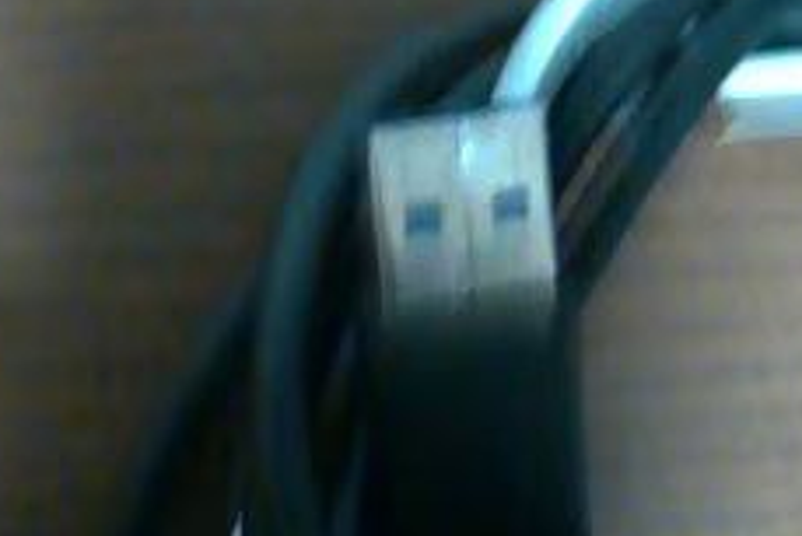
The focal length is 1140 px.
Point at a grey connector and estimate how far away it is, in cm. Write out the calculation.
Location: (460, 166)
Edges: (455, 117), (469, 313)
Span in the image = √((469 − 455)² + (313 − 117)²) = 196 px
Actual span ≈ 1.3 cm
Depth = focal length × actual span / span in the image = 1140 × 1.3 / 196 = 7.6 cm
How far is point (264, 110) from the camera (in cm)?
10.7
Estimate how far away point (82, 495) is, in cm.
10.2
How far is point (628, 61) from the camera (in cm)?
9.4
